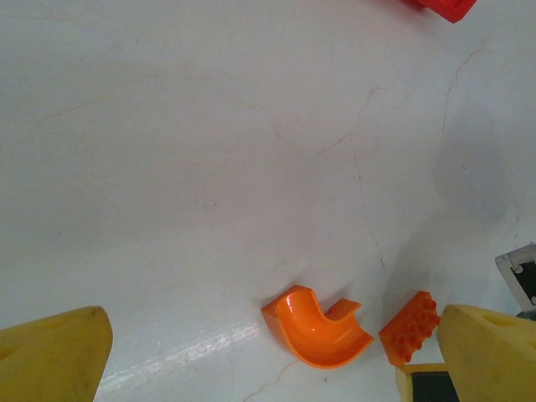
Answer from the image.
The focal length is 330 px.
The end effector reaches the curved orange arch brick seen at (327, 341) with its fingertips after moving 0.038 meters right, 0.112 meters down and 0.092 meters forward.
